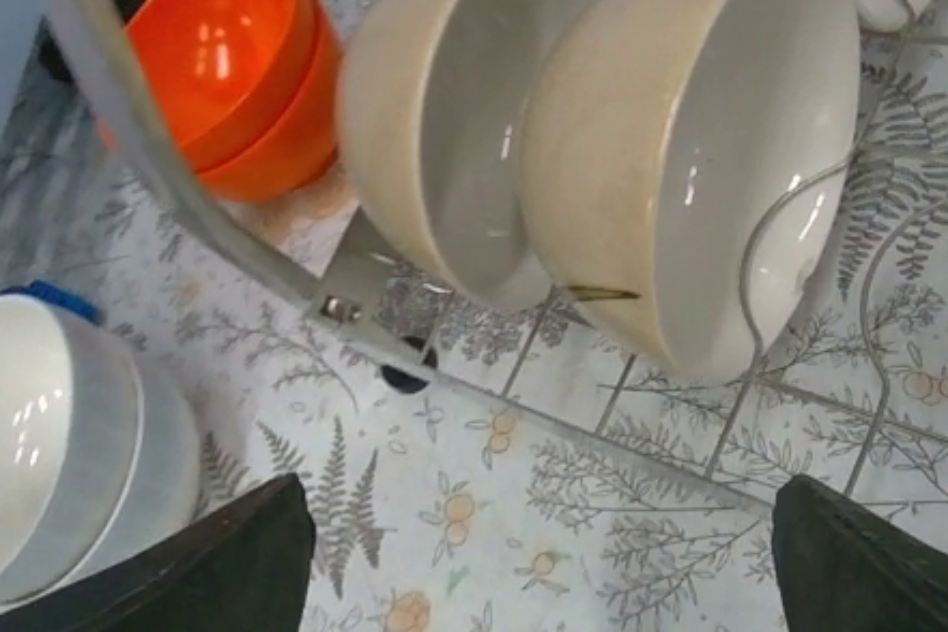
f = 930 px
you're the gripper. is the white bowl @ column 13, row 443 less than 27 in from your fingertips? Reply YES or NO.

YES

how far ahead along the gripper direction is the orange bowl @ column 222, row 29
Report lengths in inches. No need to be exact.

About 13 in, forward only.

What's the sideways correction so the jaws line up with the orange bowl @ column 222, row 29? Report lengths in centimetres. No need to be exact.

15 cm left, roughly.

